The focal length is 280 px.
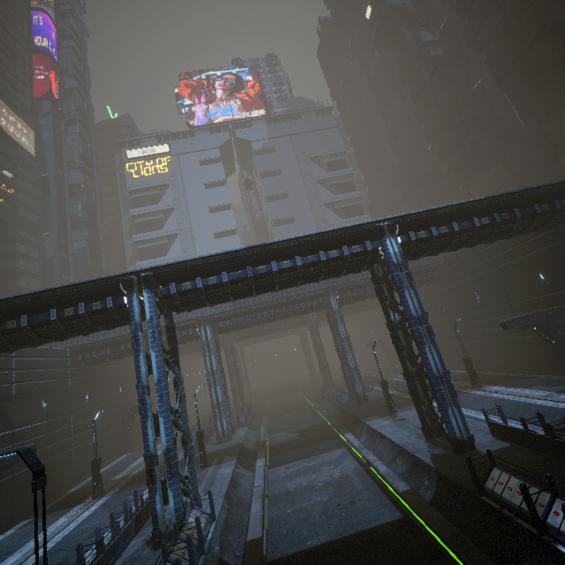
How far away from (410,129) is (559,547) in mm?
60472

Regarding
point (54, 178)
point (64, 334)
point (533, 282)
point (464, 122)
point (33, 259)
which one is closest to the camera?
point (64, 334)

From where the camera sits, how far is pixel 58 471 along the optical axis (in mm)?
23125

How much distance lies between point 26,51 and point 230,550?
87.8 m

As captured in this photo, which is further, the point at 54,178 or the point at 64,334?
the point at 54,178

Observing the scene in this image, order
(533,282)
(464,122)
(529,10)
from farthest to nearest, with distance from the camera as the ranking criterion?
(464,122), (529,10), (533,282)

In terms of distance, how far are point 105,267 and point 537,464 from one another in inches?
2491

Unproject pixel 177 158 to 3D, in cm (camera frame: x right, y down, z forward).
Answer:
(-2334, -2767, 6303)

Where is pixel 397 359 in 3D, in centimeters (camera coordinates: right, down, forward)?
(1935, 1297, 4744)

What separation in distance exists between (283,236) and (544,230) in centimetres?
4415

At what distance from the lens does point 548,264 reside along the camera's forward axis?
66.4ft

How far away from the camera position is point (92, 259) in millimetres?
51875

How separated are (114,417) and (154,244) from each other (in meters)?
35.7

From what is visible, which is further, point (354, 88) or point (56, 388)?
point (354, 88)

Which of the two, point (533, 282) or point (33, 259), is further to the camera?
point (33, 259)

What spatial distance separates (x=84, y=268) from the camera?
5053cm

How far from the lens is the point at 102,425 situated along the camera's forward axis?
97.5 ft

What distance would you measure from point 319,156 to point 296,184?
9.31 metres

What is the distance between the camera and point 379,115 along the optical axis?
63562mm

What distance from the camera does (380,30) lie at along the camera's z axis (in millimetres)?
47594

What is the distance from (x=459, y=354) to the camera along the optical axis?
104 ft

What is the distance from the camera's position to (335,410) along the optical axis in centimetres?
3034

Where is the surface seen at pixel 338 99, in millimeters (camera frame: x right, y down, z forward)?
(14746, -48187, 74312)
